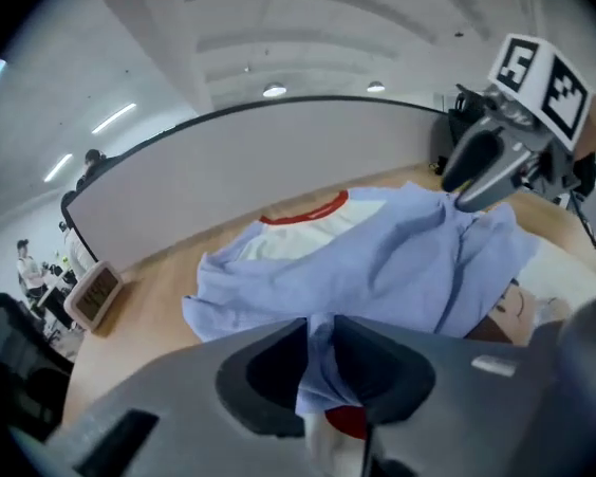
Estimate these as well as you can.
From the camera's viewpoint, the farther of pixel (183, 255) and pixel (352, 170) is pixel (352, 170).
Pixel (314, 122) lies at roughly three hundred forty-six millimetres from the camera.
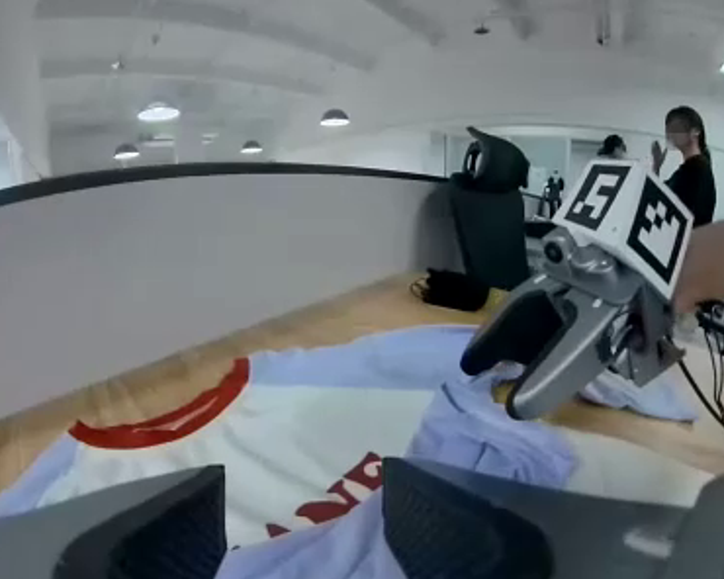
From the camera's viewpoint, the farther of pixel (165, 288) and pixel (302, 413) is pixel (165, 288).
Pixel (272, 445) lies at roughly two hundred fifteen millimetres from the camera.
